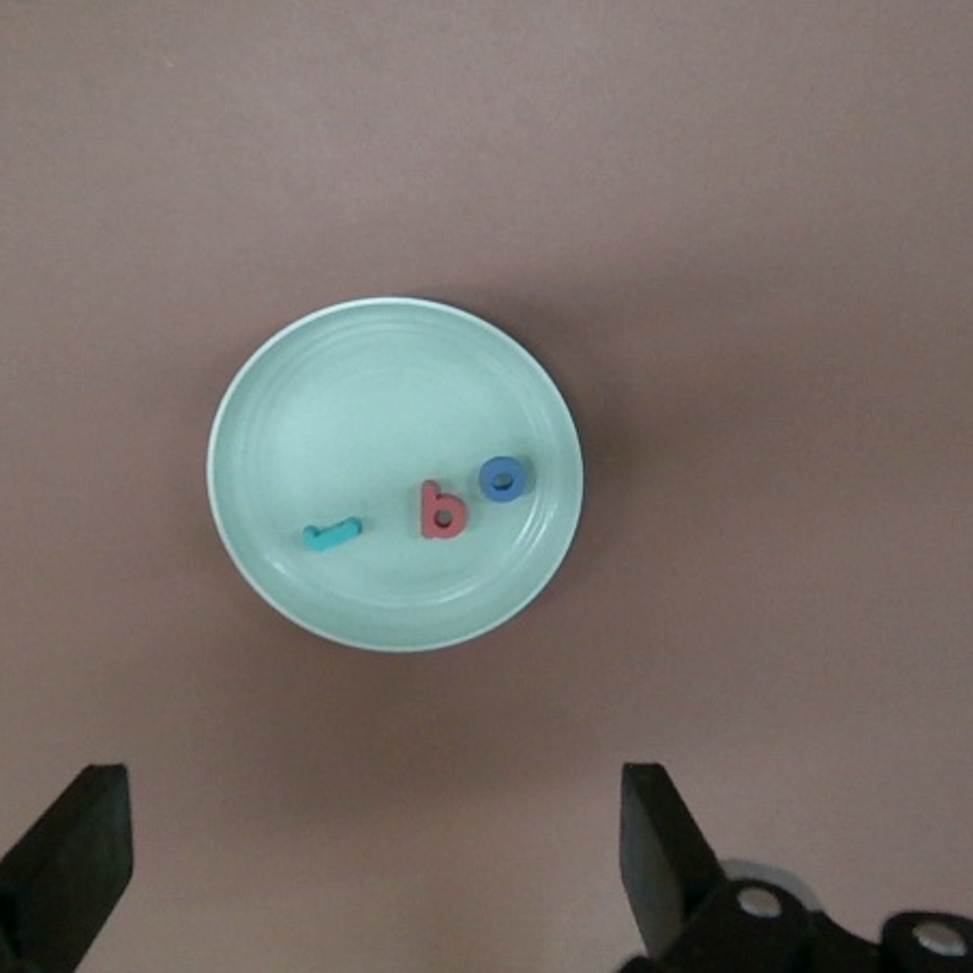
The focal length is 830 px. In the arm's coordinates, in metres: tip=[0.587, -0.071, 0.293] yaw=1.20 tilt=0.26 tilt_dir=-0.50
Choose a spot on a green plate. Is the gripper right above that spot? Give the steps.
Green plate: at (361, 397)
Where the gripper would land: (428, 393)
Error right in the image: about -0.036 m
Error up in the image: about -0.001 m
Image right, in the arm's axes = (cos(yaw), sin(yaw)) = (cos(1.20), sin(1.20)) = (0.362, 0.932)
Image up, in the arm's axes = (-sin(yaw), cos(yaw)) = (-0.932, 0.362)
Move = error right * image right + error up * image up = -0.036 * (0.362, 0.932) + (-0.001) * (-0.932, 0.362) = (-0.012, -0.034) m
Target = tip + move = (0.587, -0.071) + (-0.012, -0.034) = (0.575, -0.105) m
Distance to move = sqrt((-0.012)^2 + (-0.034)^2) = 0.036 m
Lined up (within 0.02 m)? 0.036 >= 0.02, so no
